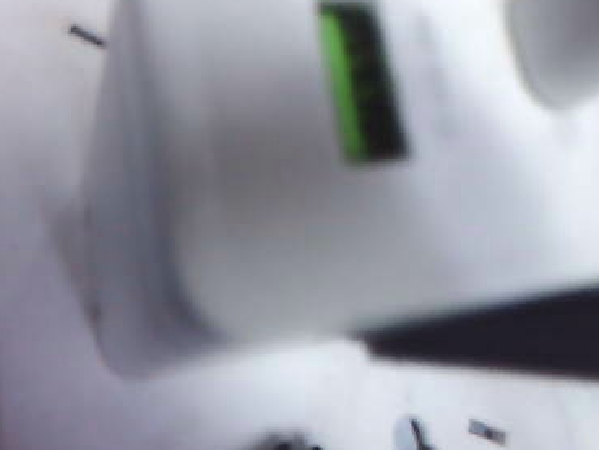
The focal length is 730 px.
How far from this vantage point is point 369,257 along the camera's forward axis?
50 mm

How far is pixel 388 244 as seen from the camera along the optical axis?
0.165 ft

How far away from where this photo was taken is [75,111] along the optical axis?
0.437 feet

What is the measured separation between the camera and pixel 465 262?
52 mm

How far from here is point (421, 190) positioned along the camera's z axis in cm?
5.0

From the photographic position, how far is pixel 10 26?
135 millimetres
